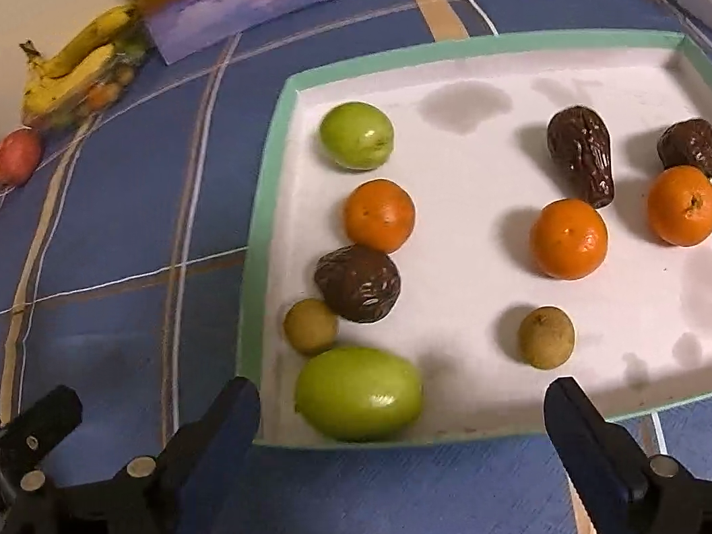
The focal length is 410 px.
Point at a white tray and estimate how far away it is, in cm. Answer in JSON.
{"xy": [671, 326], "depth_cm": 16.1}
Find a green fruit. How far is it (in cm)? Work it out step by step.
Pixel: (358, 393)
Edges: (295, 393), (422, 393)
Size in the image = 422 - 295 = 127 px
True size: about 4.9 cm
Distance = focal length * true size / size in the image = 410 * 4.9 / 127 = 15.8 cm
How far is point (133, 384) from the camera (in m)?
0.208
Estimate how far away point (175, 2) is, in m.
0.328
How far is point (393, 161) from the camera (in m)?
0.233
